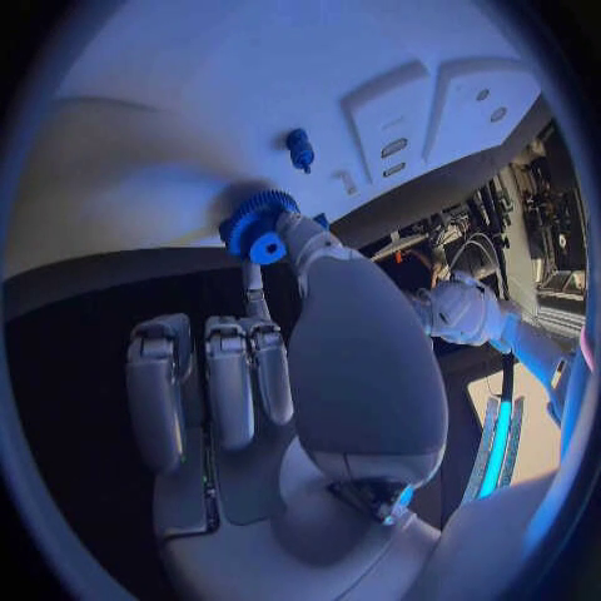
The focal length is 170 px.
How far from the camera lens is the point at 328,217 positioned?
0.750 ft

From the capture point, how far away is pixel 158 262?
0.154 metres

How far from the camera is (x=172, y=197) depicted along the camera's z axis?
0.281ft

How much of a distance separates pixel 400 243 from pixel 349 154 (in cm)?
151.1

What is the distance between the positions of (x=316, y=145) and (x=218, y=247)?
0.148 metres

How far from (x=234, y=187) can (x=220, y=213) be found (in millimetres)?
30

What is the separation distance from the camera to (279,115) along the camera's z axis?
0.224 feet

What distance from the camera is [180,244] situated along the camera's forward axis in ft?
0.471

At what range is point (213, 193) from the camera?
10.4 cm

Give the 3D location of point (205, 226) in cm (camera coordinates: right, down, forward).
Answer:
(-8.2, -5.4, 13.6)

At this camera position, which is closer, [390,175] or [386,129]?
[386,129]

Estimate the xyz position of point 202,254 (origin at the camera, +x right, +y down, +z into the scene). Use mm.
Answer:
(-119, -47, 194)

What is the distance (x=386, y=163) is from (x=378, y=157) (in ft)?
0.059

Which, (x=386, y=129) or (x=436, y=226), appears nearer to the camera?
(x=386, y=129)

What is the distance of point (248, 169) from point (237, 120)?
0.035 m

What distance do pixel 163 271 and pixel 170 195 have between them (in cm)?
13.5

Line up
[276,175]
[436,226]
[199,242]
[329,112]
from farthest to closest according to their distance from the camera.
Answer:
[436,226]
[199,242]
[276,175]
[329,112]

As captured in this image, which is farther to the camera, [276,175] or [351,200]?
[351,200]

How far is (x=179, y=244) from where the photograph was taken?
0.143 m

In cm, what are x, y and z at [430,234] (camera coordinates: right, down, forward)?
(110.8, -43.4, 109.7)

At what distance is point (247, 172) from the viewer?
0.099 m

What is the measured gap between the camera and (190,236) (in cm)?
13.8

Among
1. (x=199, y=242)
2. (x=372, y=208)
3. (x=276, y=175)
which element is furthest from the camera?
(x=372, y=208)
